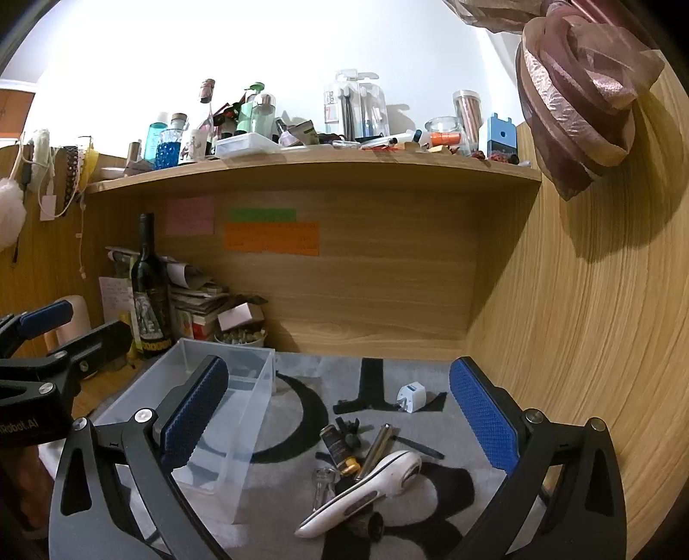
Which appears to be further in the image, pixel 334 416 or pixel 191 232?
pixel 191 232

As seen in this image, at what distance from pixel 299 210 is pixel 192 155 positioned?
0.237m

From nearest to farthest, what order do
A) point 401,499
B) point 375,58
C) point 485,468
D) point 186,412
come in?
point 186,412 → point 401,499 → point 485,468 → point 375,58

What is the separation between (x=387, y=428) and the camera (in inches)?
12.07

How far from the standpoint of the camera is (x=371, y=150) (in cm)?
26.7

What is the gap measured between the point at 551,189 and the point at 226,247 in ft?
1.926

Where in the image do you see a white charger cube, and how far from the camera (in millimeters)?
[411, 396], 353 millimeters

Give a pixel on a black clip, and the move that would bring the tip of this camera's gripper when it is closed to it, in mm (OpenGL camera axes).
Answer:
(351, 429), offset (15, -147, -178)

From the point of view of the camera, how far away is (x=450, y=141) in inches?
11.09

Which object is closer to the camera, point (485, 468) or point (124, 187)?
point (485, 468)

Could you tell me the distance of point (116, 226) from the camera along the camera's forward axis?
441 millimetres

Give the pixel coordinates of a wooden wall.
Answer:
[581, 323]

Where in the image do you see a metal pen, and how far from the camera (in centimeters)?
(377,446), 27.9 centimeters

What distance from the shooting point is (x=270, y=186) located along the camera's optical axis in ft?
1.485

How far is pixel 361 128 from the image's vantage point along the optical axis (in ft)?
1.391

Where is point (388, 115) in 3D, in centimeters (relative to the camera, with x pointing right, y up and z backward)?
(10.3, 35.1, -46.1)

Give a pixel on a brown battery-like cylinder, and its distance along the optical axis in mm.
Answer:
(338, 446), 273 mm

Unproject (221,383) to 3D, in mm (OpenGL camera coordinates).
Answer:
(-48, -41, -98)

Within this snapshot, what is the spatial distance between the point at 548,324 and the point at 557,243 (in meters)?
0.095

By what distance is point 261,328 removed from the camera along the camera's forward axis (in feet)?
1.686

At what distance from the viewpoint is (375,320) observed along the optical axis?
533mm

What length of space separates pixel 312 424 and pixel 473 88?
0.719 meters
